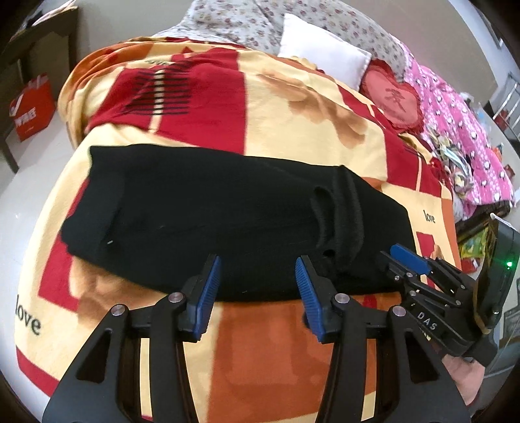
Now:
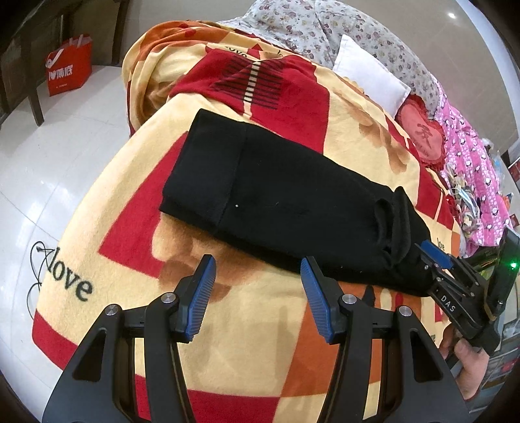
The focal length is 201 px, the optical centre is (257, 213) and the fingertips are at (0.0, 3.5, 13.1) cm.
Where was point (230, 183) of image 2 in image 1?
[111, 217]
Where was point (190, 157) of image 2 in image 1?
[87, 198]
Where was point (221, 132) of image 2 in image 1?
[110, 164]
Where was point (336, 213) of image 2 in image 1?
[246, 219]
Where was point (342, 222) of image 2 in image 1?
[257, 229]
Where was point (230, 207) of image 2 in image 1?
[104, 245]
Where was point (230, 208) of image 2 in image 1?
[104, 246]
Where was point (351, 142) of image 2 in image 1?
[280, 125]
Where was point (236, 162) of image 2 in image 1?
[120, 192]
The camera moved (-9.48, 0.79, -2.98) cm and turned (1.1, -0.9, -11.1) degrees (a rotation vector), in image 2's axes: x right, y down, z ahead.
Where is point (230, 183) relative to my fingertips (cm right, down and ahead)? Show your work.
In image 1: (111, 217)
Lens distortion: too large to triangulate
Depth ≈ 16.7 cm
Right of the camera = (x − centre x) × depth ÷ focal length = (230 − 257) × 16.7 ÷ 201 = -2.2 cm
Down from the camera = (y − centre y) × depth ÷ focal length = (183 − 213) × 16.7 ÷ 201 = -2.5 cm
From the fingertips = (right, down, depth) − fingertips = (-2.2, -2.5, 16.7) − (0.0, 3.5, 13.1) = (-2.2, -6.0, 3.6) cm
Would the fingertips close on that exact spot? no
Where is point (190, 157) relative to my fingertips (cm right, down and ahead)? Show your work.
In image 1: (87, 198)
Lens distortion: too large to triangulate
Depth ≈ 16.8 cm
Right of the camera ≈ -6.0 cm
Down from the camera ≈ -5.0 cm
From the fingertips = (right, down, depth) − fingertips = (-6.0, -5.0, 16.8) − (0.0, 3.5, 13.1) = (-6.0, -8.5, 3.7) cm
Would the fingertips close on that exact spot? no
